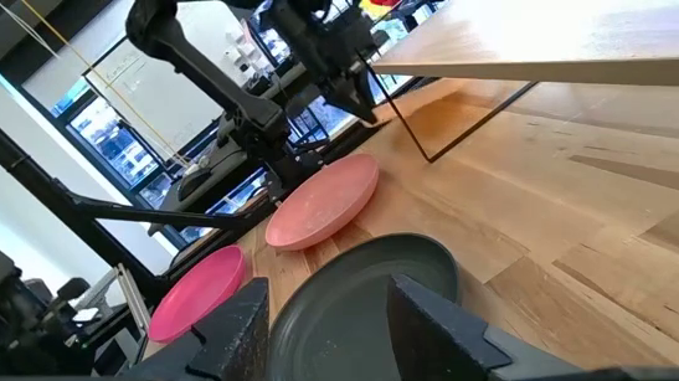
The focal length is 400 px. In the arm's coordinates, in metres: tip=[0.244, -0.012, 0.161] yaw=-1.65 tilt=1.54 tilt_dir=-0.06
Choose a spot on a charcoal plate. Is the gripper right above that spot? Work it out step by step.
Charcoal plate: pixel (351, 328)
Where the gripper would land: below the picture
Error right in the picture ≈ -0.065 m
Error up in the picture ≈ 0.207 m
Picture right, in the arm's axes = (cos(yaw), sin(yaw)) = (cos(-1.65), sin(-1.65)) = (-0.079, -0.997)
Picture up, in the arm's axes = (-sin(yaw), cos(yaw)) = (0.997, -0.079)
Move = error right × picture right + error up × picture up = -0.065 × (-0.079, -0.997) + 0.207 × (0.997, -0.079) = (0.212, 0.048) m
Goal = tip + move = (0.244, -0.012) + (0.212, 0.048) = (0.456, 0.036) m
Length of the move = √(0.212² + 0.048²) = 0.217 m
Lined up (within 0.02 m)? 0.217 ≥ 0.02, so no
